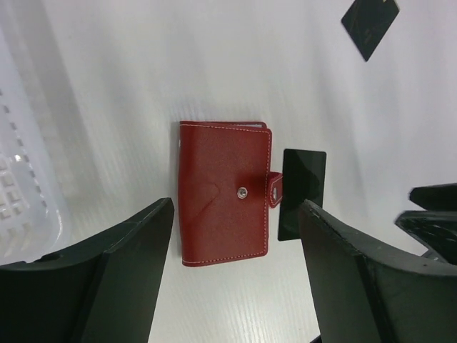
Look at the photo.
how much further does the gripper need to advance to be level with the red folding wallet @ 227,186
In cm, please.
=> 4.5 centimeters.
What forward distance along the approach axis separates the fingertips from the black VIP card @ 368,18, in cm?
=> 23.0 centimeters.
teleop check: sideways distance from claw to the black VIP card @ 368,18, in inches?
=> Right 5.5 inches.
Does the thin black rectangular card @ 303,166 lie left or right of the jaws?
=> Right.
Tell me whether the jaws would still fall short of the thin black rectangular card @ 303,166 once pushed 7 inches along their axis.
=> No.
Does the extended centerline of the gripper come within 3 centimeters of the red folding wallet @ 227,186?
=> No.
